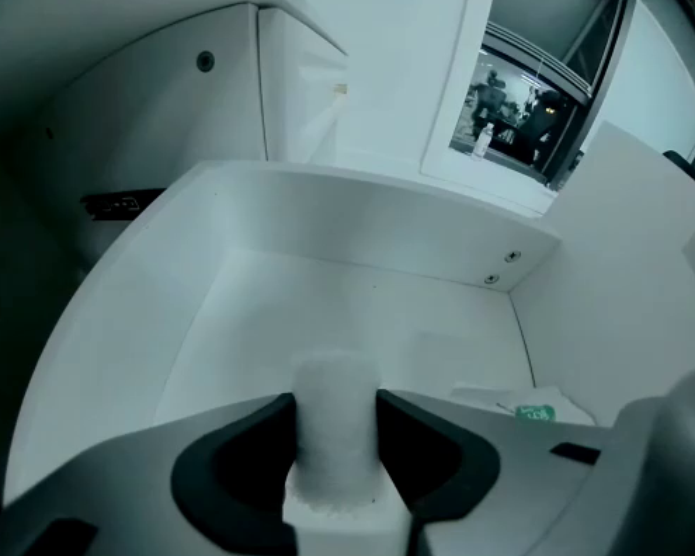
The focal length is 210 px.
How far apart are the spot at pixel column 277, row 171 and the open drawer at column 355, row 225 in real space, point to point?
7.8 centimetres
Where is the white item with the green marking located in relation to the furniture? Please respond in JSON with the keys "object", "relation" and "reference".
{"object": "white item with green marking", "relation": "in", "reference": "white drawer"}
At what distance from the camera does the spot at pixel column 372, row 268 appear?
21.2 centimetres
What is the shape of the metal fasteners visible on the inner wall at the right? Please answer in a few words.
Round.
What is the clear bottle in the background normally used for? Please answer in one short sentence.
It is normally used for holding liquid, such as drinking water.
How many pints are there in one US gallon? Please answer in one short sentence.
There are eight pints in one US gallon.
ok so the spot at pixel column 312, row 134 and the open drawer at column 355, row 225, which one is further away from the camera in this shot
the spot at pixel column 312, row 134
